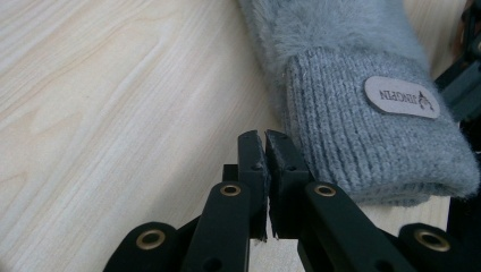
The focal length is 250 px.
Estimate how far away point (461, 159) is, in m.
0.101
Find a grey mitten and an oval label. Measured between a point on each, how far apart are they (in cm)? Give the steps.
Grey mitten: at (363, 108), depth ≈ 10.7 cm
Oval label: at (402, 98), depth ≈ 10.8 cm
Gap across the image ≈ 1.8 cm
Depth gap = 10.8 - 10.7 = 0.1 cm
Distance = √(gap across the image² + depth gap²) = √(1.8² + 0.1²) = 1.8 cm
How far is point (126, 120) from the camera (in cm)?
15.0
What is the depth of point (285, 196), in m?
0.078
